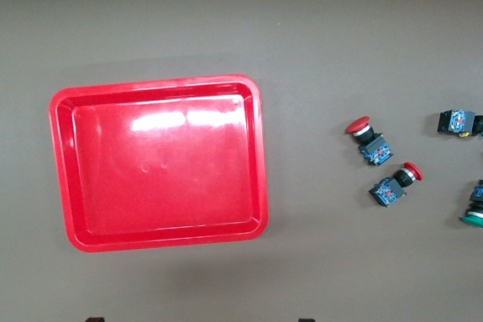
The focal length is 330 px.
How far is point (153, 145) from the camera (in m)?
0.54
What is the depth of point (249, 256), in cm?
57.1
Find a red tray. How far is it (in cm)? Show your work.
Pixel: (161, 158)
Endpoints: (58, 172), (262, 155)
Span in the image = √((262 − 58)² + (172 − 155)²) = 205 px
True span ≈ 32.7 cm
Depth = focal length × true span ÷ span in the image = 330 × 32.7 ÷ 205 = 52.6 cm
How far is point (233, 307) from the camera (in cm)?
58.4
